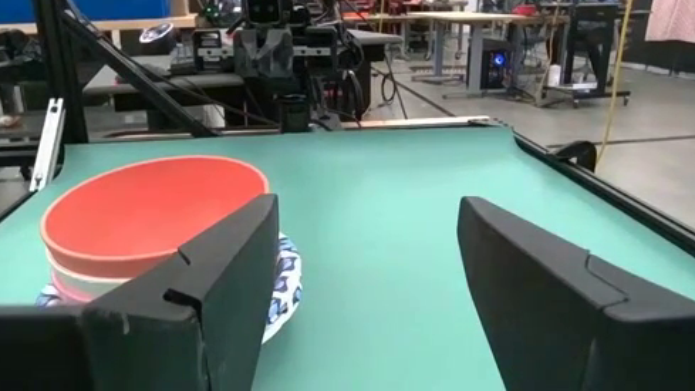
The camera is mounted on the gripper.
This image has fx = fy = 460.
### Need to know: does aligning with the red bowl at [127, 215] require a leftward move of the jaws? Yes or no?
yes

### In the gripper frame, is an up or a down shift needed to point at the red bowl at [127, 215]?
Move down.

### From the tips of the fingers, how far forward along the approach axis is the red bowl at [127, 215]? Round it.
I'd say 8 in.

